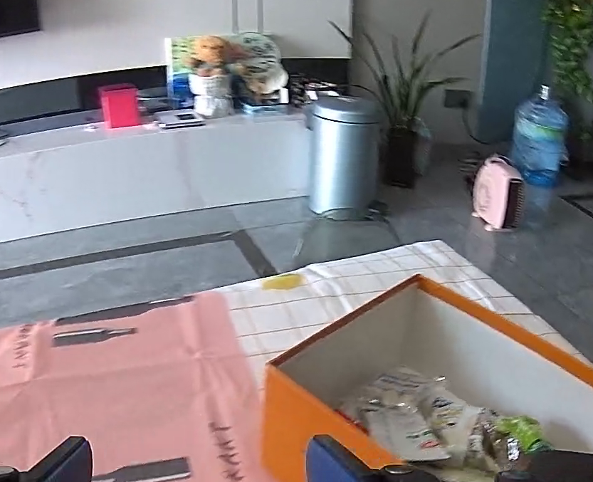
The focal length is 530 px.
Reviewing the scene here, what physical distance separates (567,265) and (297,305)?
1.470 metres

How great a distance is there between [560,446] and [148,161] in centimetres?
156.1

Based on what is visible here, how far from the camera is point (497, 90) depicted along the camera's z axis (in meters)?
2.506

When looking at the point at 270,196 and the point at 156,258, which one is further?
the point at 270,196

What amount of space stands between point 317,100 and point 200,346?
139.8 centimetres

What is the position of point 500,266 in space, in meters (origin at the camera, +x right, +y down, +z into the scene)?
(0.684, 0.066, 1.681)

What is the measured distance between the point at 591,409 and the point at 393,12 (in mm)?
2045

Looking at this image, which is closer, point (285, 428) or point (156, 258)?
point (285, 428)

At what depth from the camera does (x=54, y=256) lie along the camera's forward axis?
1.541m

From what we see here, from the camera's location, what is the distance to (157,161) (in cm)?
174.1

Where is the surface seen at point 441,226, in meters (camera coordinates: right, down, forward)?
(0.536, -0.065, 1.910)

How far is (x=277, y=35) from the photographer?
6.449 feet

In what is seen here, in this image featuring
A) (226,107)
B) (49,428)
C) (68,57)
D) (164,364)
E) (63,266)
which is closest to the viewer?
(49,428)

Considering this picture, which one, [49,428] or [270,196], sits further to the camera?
[270,196]

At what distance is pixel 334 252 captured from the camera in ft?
5.471

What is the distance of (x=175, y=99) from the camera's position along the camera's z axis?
1895 mm

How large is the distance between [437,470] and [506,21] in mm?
2498

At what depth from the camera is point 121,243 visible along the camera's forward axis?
5.380 feet

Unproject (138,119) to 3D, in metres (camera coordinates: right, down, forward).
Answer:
(-0.542, -0.443, 1.792)

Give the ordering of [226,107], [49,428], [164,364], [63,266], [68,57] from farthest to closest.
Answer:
[226,107] → [68,57] → [63,266] → [164,364] → [49,428]

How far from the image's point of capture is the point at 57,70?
1679 mm

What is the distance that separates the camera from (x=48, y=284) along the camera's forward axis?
1402 mm

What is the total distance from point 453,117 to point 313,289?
207.8 cm
